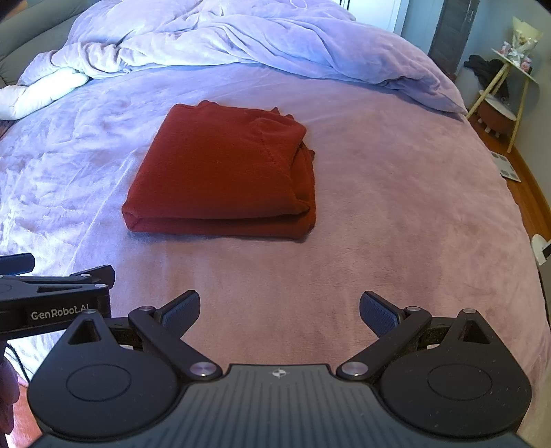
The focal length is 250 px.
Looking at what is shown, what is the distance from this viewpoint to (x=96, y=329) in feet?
0.208

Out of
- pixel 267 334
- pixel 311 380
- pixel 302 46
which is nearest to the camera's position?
pixel 311 380

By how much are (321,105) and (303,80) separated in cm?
15.1

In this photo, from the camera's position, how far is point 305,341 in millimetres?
228

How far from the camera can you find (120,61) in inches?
23.58

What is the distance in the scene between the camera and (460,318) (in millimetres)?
73

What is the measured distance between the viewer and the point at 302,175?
312 millimetres

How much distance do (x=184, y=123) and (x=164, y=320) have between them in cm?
33.2

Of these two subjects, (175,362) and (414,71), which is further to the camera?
(414,71)

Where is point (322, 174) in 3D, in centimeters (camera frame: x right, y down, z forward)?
(6.2, -7.9, 35.5)

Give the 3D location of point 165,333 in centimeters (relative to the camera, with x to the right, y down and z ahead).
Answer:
(-3.5, 3.2, 6.9)

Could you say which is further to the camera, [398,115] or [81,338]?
[398,115]

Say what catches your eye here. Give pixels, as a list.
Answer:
- small white side table (516, 67)
- wooden floor (526, 193)

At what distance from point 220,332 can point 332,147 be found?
31.8cm

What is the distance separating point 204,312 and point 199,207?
11.1 cm

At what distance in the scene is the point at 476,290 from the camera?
10.15 inches

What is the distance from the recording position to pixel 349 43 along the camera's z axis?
0.493m

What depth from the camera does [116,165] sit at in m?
0.364
